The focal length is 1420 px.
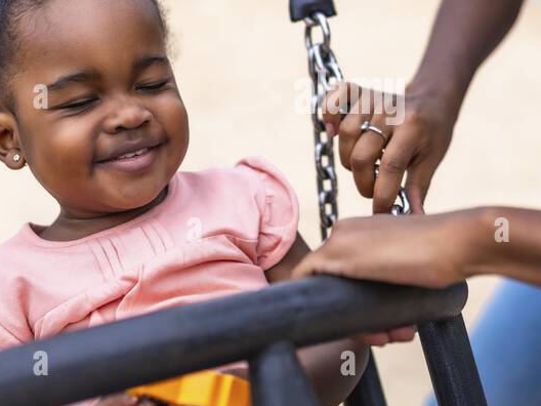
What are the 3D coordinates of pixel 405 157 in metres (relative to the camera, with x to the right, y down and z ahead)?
(0.13, -0.04, 1.38)

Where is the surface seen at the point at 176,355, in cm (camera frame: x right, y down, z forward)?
(-6, 10, 97)

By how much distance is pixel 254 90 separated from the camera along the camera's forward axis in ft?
15.7

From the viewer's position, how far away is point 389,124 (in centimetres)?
141

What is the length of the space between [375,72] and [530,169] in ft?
2.81

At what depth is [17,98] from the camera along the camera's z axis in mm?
1413

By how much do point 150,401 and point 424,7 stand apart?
4.82 metres

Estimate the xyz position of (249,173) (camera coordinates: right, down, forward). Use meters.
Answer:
(-0.02, -0.03, 1.50)

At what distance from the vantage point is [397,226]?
1037 millimetres

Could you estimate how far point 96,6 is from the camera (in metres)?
1.40

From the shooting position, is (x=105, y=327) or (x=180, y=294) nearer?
(x=105, y=327)

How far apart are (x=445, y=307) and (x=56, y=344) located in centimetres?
31

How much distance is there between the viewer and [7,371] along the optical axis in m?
0.95

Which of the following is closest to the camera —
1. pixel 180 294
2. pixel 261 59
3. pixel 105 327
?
pixel 105 327

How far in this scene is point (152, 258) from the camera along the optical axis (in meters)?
1.36

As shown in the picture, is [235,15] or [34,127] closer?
[34,127]

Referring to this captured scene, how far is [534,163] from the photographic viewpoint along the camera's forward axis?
4134 mm

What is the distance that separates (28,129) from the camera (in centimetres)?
140

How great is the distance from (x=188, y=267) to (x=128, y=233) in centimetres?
7

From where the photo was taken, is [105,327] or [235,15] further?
[235,15]

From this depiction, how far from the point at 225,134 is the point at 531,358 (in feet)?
8.67

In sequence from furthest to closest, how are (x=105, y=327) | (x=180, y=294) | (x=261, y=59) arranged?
(x=261, y=59)
(x=180, y=294)
(x=105, y=327)

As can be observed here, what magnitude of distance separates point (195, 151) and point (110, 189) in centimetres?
284
